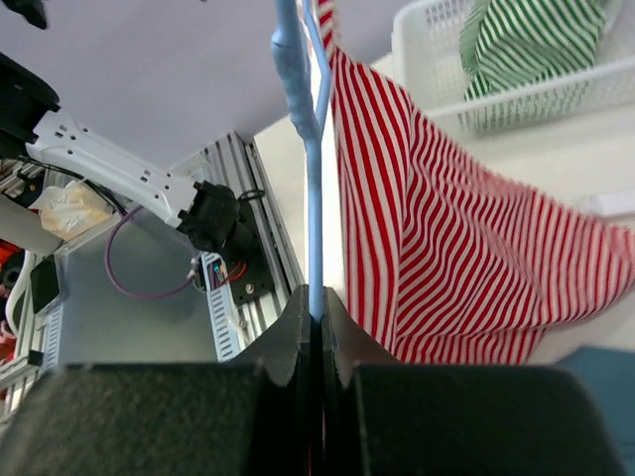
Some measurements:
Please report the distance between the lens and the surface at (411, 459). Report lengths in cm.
2.9
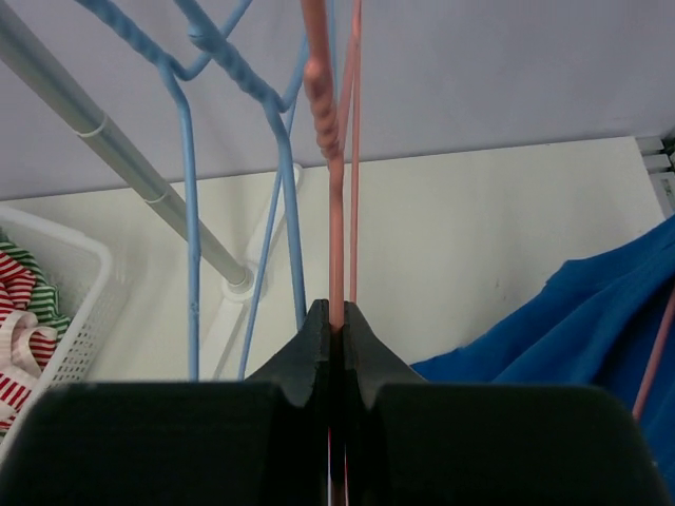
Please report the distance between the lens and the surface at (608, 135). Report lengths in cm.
58.4
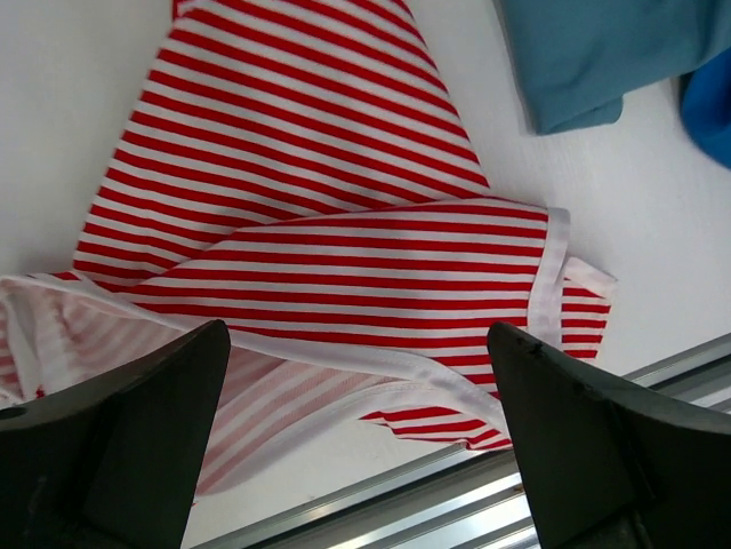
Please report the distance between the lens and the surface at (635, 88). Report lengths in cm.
23.2
